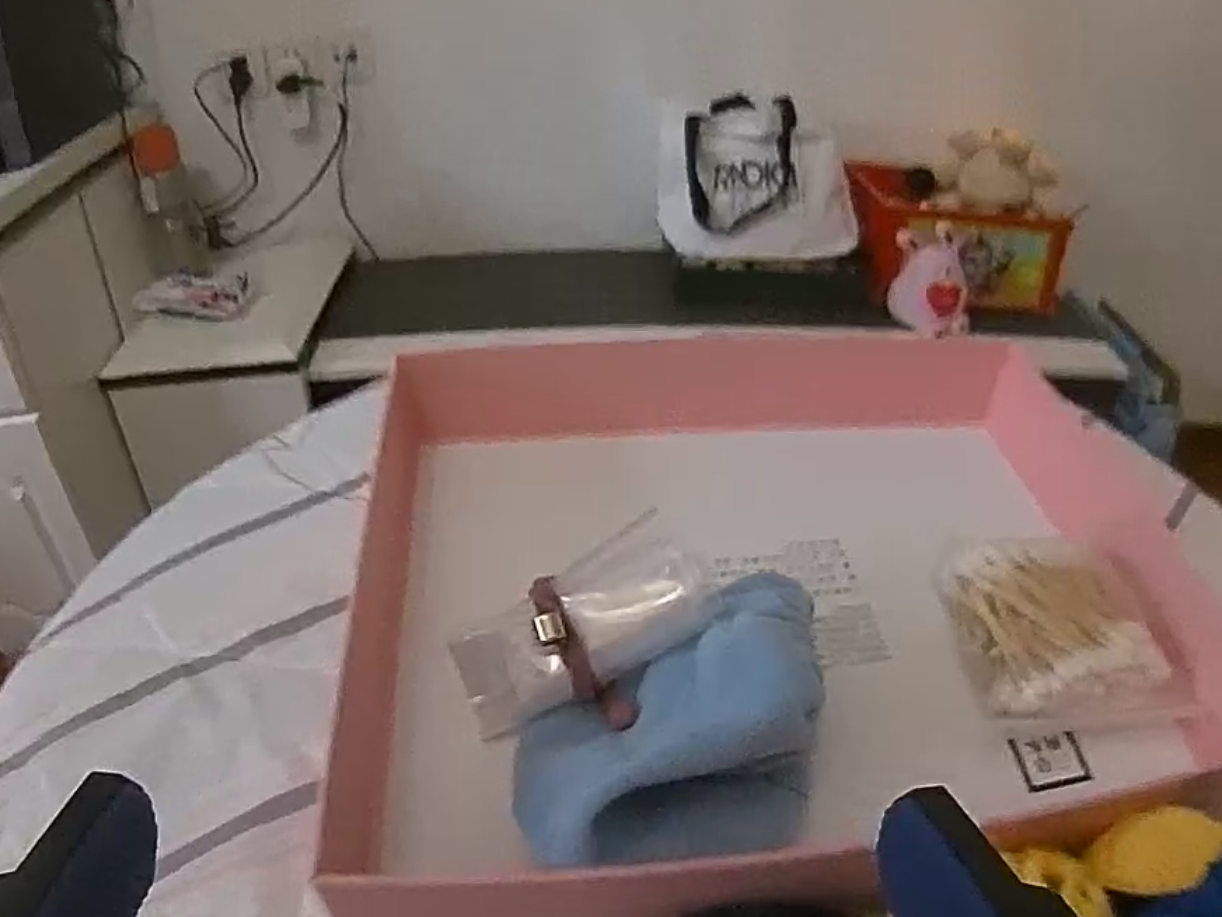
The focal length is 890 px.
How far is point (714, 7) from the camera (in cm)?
116.5
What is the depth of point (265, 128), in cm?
131.2
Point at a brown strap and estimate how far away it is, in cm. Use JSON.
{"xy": [551, 620], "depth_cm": 28.5}
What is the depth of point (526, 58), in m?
1.239
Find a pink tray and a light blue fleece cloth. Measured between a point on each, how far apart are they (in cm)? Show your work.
Pink tray: pixel (910, 398), depth ≈ 41.6 cm
Light blue fleece cloth: pixel (706, 777), depth ≈ 25.2 cm
Gap across the image ≈ 20.3 cm
Depth gap = 41.6 - 25.2 = 16.4 cm
Straight-line distance = √(gap across the image² + depth gap²) = √(20.3² + 16.4²) = 26.1 cm
